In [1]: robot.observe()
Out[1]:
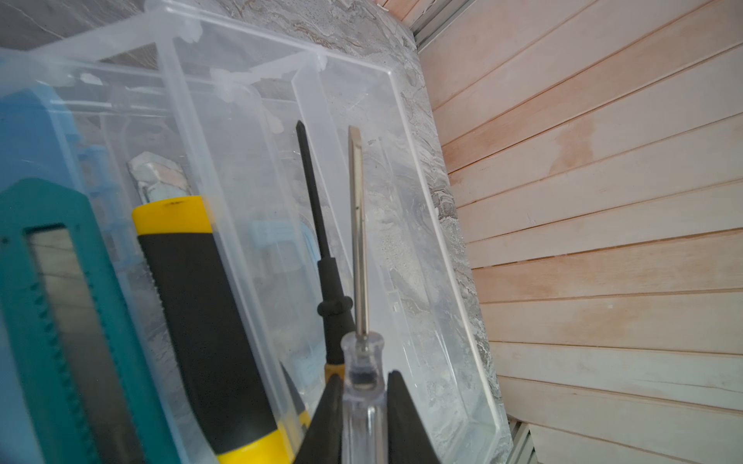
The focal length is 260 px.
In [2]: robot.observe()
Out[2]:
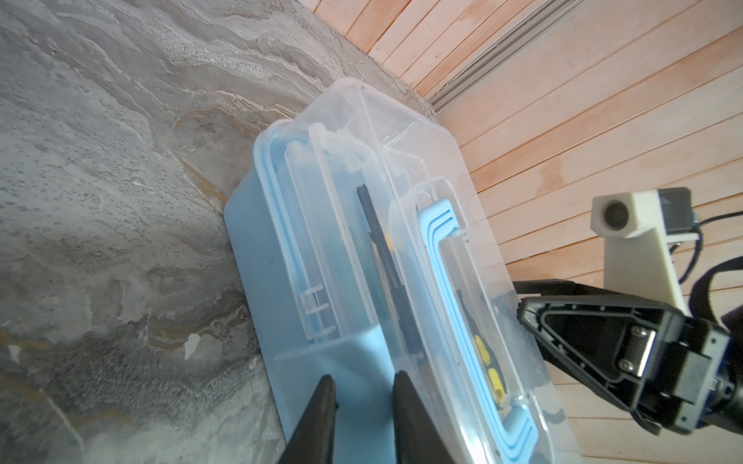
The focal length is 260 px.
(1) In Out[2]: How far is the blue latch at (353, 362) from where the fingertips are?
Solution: 1.0 cm.
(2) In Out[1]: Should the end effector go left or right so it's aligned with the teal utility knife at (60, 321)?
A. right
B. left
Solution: B
